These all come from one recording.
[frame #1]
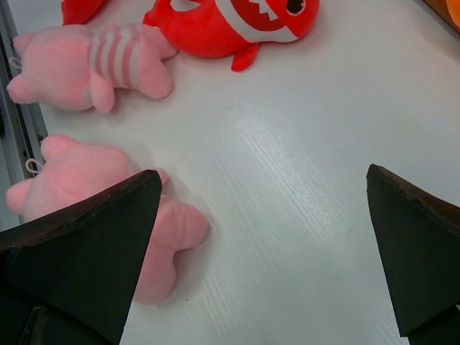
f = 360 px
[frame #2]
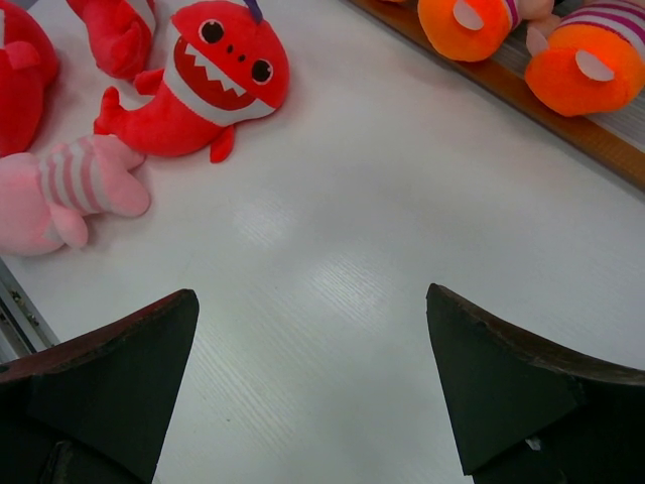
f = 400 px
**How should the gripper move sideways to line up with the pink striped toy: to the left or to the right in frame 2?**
left

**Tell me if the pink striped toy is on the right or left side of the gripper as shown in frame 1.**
left

